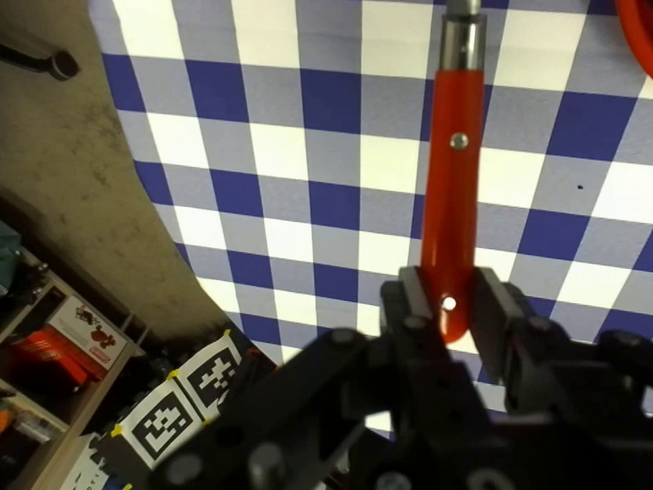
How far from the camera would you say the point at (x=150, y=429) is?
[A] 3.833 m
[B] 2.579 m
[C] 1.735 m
C
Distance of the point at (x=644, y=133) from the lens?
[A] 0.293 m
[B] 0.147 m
A
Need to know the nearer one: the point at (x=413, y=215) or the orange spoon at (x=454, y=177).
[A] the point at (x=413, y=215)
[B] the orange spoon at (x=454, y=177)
B
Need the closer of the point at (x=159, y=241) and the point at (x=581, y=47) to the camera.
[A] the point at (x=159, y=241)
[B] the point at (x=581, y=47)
B
